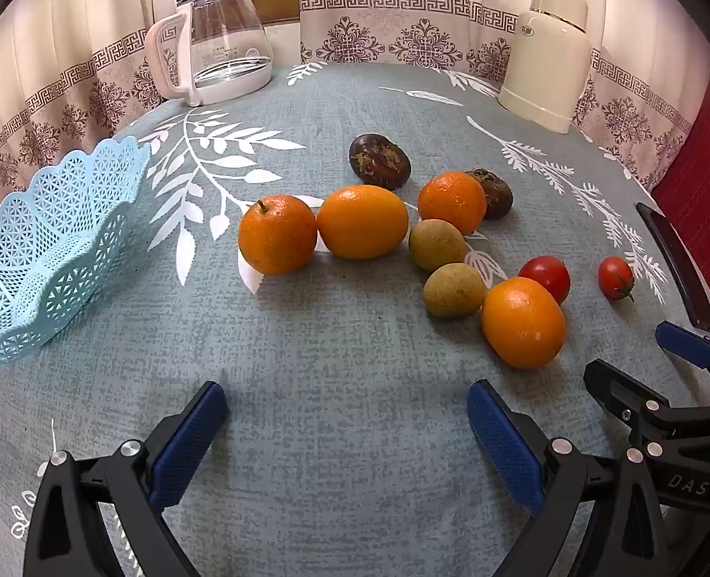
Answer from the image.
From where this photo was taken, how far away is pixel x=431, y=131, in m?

0.254 m

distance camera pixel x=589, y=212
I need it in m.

0.199 m

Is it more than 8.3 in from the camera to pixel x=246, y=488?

No

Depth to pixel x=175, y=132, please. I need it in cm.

26.5 cm

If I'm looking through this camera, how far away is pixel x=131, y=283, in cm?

14.0 cm

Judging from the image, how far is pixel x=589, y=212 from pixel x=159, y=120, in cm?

52.0 cm

